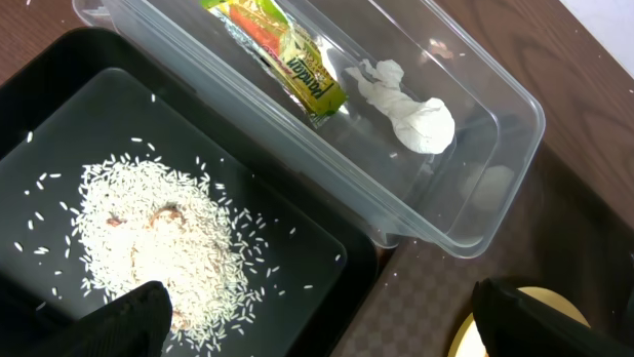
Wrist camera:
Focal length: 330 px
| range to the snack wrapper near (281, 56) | 0.278 metres |
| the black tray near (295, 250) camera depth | 0.280 metres |
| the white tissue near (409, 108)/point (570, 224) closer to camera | the white tissue near (409, 108) |
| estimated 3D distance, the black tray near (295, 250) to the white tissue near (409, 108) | 0.154 metres |
